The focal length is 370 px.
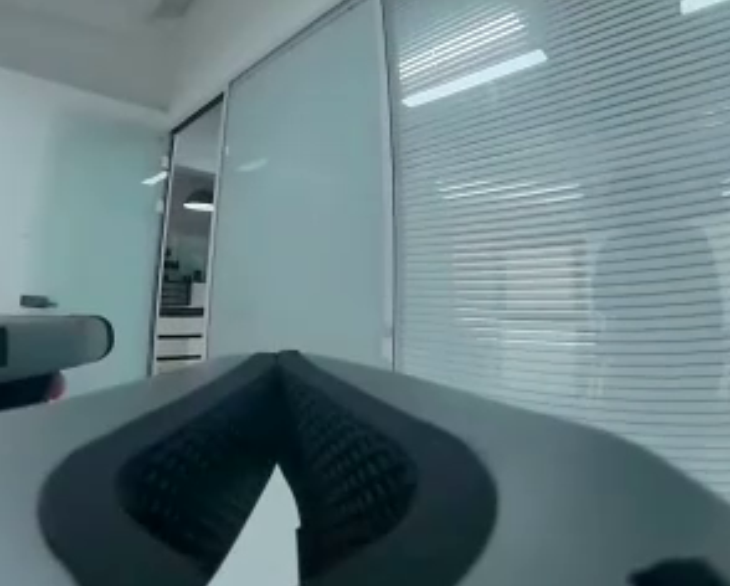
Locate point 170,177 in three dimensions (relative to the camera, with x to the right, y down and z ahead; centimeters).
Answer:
(-135.9, -76.1, 230.1)

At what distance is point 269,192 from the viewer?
1495mm

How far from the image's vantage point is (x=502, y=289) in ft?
3.078

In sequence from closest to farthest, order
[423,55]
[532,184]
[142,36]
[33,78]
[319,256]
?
[532,184] < [423,55] < [319,256] < [33,78] < [142,36]

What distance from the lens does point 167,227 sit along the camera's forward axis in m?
2.323

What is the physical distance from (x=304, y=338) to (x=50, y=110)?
216.3cm

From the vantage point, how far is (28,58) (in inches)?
57.21

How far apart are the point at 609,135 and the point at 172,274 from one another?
8.187 ft

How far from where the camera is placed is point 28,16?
1.372 meters

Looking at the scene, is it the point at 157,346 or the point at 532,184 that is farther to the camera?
the point at 157,346

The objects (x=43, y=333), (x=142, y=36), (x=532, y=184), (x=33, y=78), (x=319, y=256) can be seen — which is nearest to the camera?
(x=43, y=333)

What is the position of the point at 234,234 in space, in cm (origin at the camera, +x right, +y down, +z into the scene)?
(-59.9, -25.3, 166.3)

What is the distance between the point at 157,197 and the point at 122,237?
1.233 ft

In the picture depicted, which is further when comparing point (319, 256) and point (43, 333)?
point (319, 256)

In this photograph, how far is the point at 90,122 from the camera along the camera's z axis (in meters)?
1.843

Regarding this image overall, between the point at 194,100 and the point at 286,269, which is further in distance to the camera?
the point at 194,100

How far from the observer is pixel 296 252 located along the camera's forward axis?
138.3cm

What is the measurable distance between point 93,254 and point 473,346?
222.7 cm

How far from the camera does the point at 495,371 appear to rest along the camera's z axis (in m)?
0.954

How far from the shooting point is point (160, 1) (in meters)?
1.911

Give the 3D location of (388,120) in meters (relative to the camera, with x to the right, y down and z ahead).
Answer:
(0.091, -0.527, 1.100)

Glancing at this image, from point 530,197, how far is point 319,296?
0.740 metres

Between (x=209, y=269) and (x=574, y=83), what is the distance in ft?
5.560
